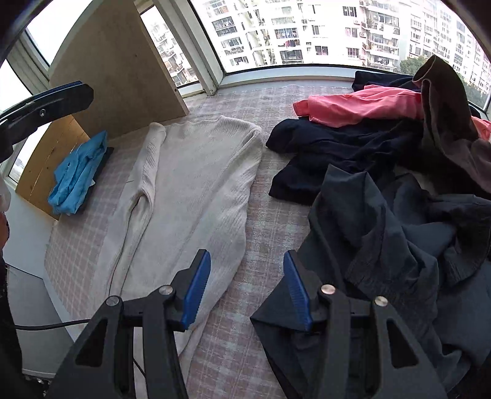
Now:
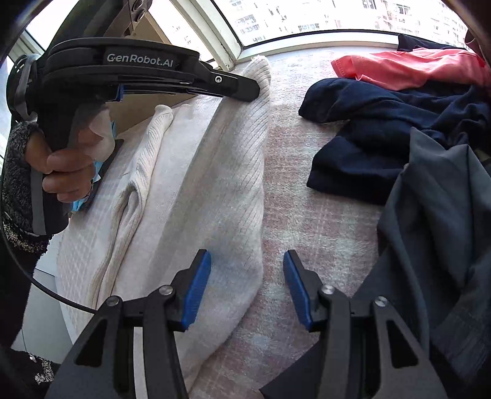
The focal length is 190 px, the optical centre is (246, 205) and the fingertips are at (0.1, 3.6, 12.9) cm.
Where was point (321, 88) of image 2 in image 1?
[282, 129]
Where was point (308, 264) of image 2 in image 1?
[270, 238]
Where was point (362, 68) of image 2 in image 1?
[314, 111]
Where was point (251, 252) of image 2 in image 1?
[238, 238]
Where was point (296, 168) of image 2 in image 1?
[263, 183]
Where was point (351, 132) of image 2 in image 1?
[299, 160]
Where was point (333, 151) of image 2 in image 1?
[286, 173]
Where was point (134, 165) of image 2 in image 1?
[139, 175]
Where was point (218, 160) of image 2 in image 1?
[211, 176]
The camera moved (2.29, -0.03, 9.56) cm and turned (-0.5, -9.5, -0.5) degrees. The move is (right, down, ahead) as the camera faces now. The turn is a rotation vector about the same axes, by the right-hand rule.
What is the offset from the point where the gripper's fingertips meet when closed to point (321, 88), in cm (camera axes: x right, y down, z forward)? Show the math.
Same point in image 1: (282, 129)
Lens distortion: too large to triangulate
Depth by eye ≈ 14.5 cm
Right of the camera ≈ 7.1 cm
Down from the camera ≈ -11.1 cm
From the fingertips = (right, down, depth) - fingertips = (7.1, -11.1, 14.5) - (0.1, 3.6, 12.9) = (7.0, -14.7, 1.6) cm
Would the fingertips close on that exact spot? no
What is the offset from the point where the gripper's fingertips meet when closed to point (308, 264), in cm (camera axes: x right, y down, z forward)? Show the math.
Same point in image 1: (270, 238)
Lens distortion: too large to triangulate
Depth by eye ≈ 11.4 cm
Right of the camera ≈ 4.0 cm
Down from the camera ≈ 3.8 cm
From the fingertips = (right, down, depth) - fingertips = (4.0, 3.8, 11.4) - (0.1, 3.6, 12.9) = (3.9, 0.2, -1.5) cm
Would the fingertips close on that exact spot? maybe
